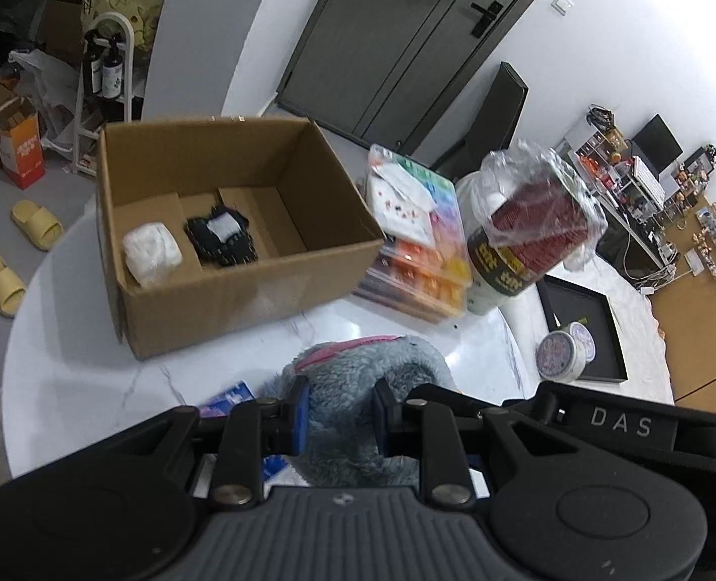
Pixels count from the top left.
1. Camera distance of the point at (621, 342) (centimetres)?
127.4 cm
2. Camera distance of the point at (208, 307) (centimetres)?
23.1 cm
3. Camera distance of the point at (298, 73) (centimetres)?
164.7 cm
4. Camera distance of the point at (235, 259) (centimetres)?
32.0 cm
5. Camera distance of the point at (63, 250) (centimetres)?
25.4 cm
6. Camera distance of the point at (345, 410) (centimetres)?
13.4 cm
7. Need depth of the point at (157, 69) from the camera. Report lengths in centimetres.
75.8 cm
